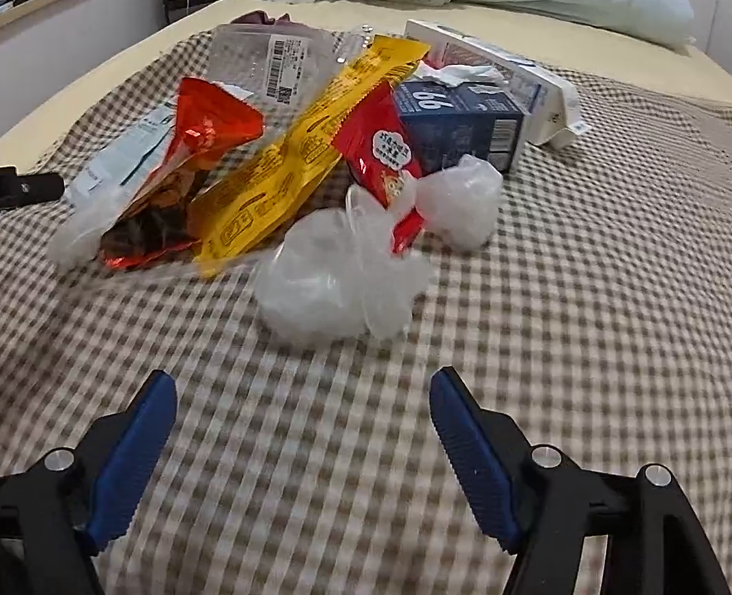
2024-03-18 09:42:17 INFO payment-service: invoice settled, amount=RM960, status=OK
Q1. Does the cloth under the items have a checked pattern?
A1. Yes, it does

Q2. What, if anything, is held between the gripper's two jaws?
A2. Nothing

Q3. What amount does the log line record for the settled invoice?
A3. RM960

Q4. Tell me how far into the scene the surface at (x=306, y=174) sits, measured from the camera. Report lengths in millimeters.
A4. 254 millimetres

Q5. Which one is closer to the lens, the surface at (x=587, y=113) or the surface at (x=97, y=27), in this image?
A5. the surface at (x=587, y=113)

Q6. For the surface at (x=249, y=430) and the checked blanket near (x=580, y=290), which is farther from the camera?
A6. the checked blanket near (x=580, y=290)

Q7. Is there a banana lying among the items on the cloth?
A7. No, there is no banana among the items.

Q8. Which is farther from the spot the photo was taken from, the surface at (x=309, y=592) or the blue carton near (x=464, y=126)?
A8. the blue carton near (x=464, y=126)

